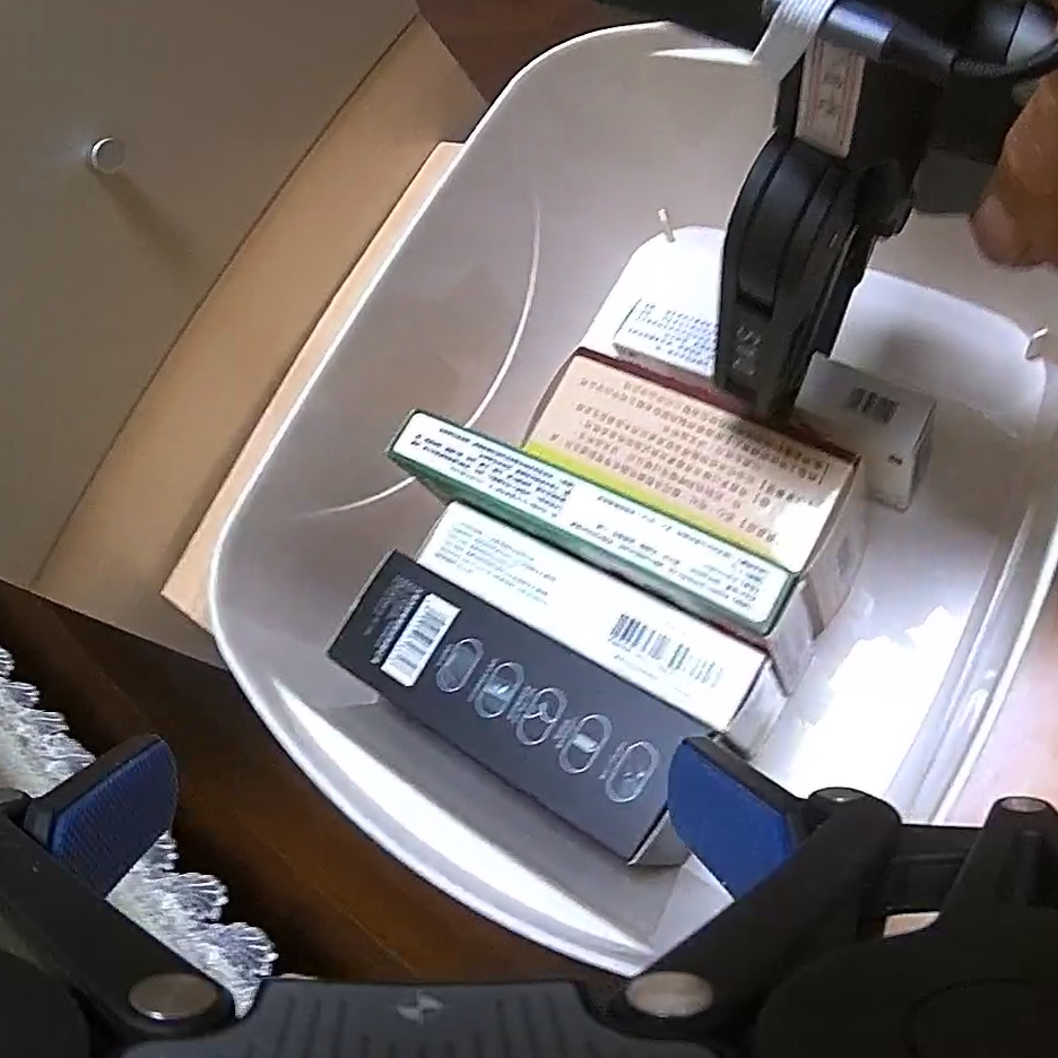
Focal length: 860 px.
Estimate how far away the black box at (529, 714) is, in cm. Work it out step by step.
True size ≈ 3.9 cm
Edges: (495, 772), (568, 650)
Size in the image = √((568 - 495)² + (772 - 650)²) = 142 px
Distance = focal length × true size / size in the image = 860 × 3.9 / 142 = 23.6 cm
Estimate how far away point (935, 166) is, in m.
0.146
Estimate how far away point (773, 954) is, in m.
0.064
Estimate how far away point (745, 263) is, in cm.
16.1
